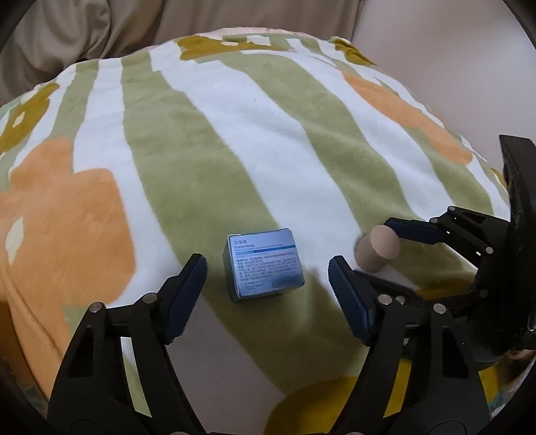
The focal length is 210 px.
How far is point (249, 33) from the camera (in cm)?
49.8
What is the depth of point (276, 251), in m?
0.11
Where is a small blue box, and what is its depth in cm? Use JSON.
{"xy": [261, 263], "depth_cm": 10.2}
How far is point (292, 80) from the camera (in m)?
0.19
